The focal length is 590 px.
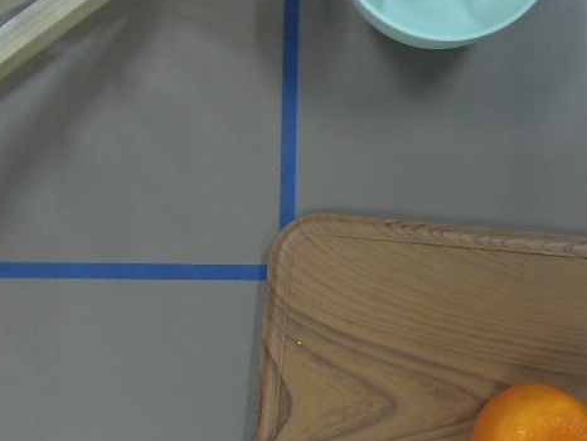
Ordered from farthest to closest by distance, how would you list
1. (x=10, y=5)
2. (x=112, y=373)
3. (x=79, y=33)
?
1. (x=79, y=33)
2. (x=112, y=373)
3. (x=10, y=5)

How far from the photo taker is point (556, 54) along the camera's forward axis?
39.1 cm

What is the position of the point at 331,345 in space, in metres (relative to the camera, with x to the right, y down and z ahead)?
(0.024, 0.078, 0.361)

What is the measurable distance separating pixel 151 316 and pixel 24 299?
0.078 m

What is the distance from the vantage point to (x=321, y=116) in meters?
0.386

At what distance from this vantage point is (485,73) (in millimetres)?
389

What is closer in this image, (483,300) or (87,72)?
(483,300)

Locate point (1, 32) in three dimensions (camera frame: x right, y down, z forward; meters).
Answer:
(-0.178, -0.115, 0.376)

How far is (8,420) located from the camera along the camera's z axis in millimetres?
364

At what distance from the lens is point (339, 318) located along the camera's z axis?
0.363 metres

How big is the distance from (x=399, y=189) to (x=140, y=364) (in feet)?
0.649

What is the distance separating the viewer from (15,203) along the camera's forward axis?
379 millimetres

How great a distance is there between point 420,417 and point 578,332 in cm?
11.6

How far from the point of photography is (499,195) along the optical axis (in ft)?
1.242

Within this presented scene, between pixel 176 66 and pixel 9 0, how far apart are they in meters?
0.098

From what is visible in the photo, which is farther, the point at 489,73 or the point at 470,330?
the point at 489,73

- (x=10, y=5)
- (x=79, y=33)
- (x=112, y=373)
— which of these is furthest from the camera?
(x=79, y=33)

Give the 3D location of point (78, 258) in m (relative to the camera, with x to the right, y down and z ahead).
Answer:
(-0.134, 0.024, 0.375)

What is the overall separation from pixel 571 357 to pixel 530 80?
185mm

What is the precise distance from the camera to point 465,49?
391 millimetres

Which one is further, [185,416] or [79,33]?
[79,33]

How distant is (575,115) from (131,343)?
0.325 metres

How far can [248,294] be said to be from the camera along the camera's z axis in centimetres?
37.2
